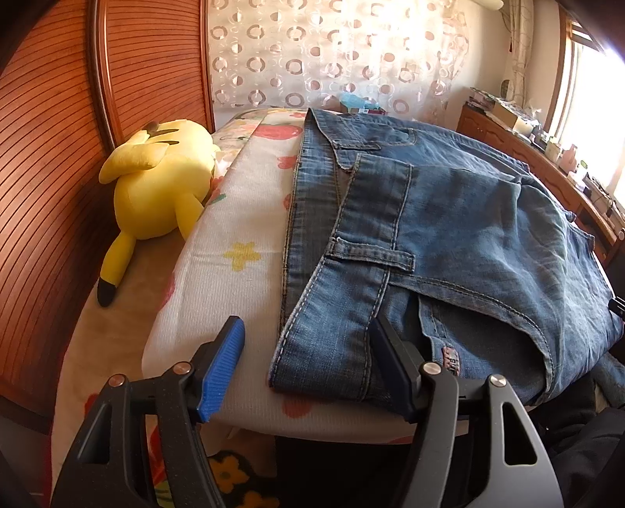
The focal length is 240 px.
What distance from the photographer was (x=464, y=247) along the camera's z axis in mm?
146

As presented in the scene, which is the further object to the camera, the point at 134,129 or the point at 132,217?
the point at 134,129

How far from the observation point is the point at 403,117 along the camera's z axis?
172.4cm

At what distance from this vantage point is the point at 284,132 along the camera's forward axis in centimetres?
30.4

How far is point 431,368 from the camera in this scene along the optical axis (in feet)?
0.23

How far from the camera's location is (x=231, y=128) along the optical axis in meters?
0.96

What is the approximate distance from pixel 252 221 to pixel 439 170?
0.513 ft

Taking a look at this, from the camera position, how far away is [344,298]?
12.8 cm

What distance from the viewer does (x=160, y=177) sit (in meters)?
0.36

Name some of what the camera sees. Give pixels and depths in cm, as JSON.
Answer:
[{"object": "white flowered bed cover", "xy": [230, 250], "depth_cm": 15.4}, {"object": "faded blue denim pants", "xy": [449, 234], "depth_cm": 15.8}]

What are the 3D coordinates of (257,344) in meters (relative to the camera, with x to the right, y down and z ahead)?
(-0.024, 0.040, 0.114)

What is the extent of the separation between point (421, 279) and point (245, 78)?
216.7 centimetres

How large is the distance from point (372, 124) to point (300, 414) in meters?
0.39

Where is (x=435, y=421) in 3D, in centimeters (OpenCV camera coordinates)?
(3.5, 4.2, 4.8)

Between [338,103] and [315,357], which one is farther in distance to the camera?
[338,103]

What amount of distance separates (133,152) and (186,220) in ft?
0.59

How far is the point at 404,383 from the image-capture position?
0.07 m

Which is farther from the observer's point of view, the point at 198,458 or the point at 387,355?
the point at 387,355
